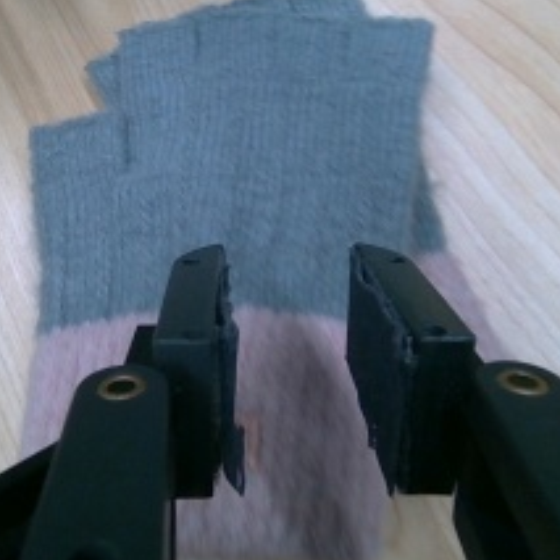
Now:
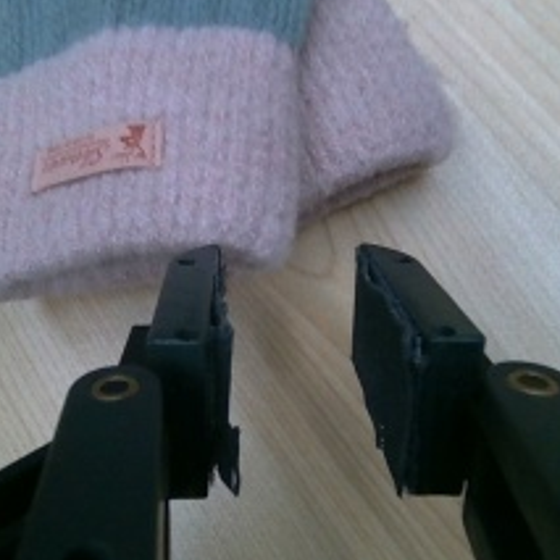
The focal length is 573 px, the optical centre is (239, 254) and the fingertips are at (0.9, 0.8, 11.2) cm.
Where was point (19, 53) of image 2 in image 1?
[108, 296]
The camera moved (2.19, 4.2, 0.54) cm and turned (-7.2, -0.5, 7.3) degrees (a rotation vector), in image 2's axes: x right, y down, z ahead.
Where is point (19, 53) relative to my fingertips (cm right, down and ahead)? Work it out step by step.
Same point in image 1: (108, 296)
Lens distortion: small
Corrected for the turn = (108, 296) rotated by (7.2, 0.5, -7.3) degrees = (115, 240)
Disparity in y = 240 - 53 = 187 px
Pixels from centre = 240 - 254 = -14 px
Depth = (focal length * move down - pixels from centre * move ahead) / disparity = (573 * 4.2 - (-14) * 0.54) / 187 = (2406.6 - (-7.56)) / 187 = 2414.16 / 187 = 12.9 cm
Right of the camera = (x - centre x) * depth / focal length = (19 - 239) * 12.9 / 573 = -5.0 cm
Down from the camera = (y - centre y) * depth / focal length = (53 - 254) * 12.9 / 573 = -4.5 cm
Offset = (right, down, depth) - fingertips = (-5.0, -4.5, 12.9) - (0.9, 0.8, 11.2) = (-5.9, -5.3, 1.7) cm
Would closing now pinch that exact spot? no
